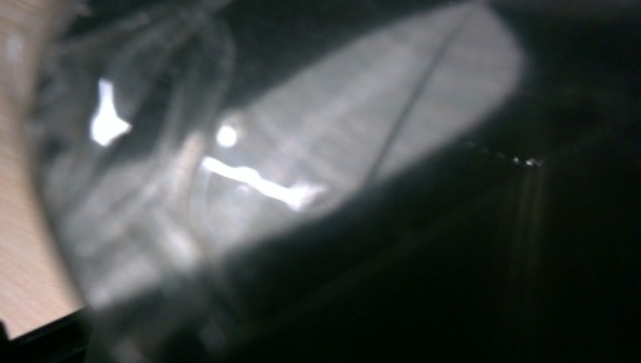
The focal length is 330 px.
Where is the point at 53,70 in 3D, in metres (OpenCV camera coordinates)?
(-0.196, -0.081, 0.239)

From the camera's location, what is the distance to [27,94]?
0.231 metres

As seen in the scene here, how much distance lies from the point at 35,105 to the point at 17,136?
0.026m

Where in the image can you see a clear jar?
[250,174]

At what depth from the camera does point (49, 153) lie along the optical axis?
0.213 meters

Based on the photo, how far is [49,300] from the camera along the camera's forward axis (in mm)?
176

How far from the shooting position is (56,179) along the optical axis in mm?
206

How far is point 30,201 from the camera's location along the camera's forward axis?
198 millimetres

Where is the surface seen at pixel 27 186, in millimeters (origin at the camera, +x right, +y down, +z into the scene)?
(-182, 3, 203)

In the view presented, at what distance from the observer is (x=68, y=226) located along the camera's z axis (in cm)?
19.3

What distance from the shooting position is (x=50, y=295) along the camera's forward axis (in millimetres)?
177

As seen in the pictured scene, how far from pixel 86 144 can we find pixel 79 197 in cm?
3.7

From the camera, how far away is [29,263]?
0.183 metres
